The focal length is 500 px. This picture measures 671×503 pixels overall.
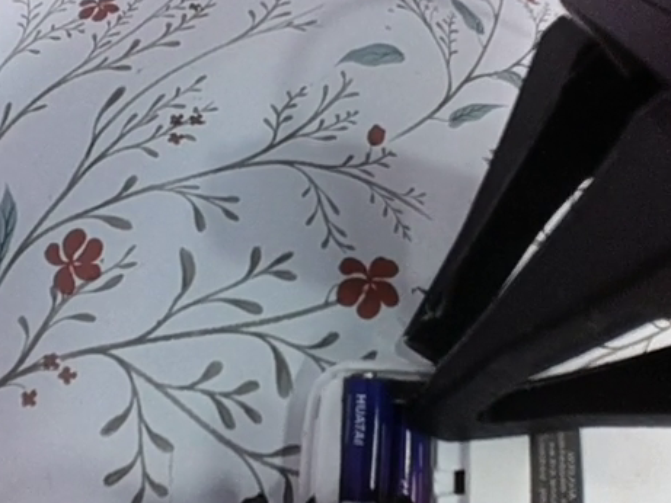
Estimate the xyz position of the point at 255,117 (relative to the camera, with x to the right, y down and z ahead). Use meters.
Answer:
(-0.023, -0.038, 0.137)

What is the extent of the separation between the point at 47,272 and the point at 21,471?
46 millimetres

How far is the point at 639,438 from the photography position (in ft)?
0.37

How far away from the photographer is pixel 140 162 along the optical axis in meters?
0.12

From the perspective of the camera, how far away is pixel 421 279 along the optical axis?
13.3 centimetres

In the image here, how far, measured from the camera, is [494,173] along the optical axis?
0.09 meters

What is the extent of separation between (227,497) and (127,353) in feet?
0.13

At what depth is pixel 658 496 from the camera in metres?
0.11

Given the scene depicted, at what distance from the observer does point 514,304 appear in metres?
0.07

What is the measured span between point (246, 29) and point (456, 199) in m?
0.09

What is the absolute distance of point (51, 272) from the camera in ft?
0.34

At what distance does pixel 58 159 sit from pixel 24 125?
16mm

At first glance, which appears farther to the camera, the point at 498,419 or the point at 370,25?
the point at 370,25

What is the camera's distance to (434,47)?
0.17 metres

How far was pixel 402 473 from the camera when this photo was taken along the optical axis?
0.10 m

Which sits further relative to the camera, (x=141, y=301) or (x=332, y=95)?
(x=332, y=95)

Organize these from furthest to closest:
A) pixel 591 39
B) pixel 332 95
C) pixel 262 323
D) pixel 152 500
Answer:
1. pixel 332 95
2. pixel 262 323
3. pixel 152 500
4. pixel 591 39

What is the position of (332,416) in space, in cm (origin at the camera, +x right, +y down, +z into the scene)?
(-0.1, 3.4, 9.8)

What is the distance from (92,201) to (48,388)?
47 mm

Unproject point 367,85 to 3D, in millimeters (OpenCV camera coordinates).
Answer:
(10, -54, 155)

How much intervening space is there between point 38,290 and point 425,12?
16.9 centimetres

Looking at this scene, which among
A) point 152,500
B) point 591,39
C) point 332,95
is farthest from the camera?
point 332,95

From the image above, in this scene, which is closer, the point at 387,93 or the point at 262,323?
the point at 262,323
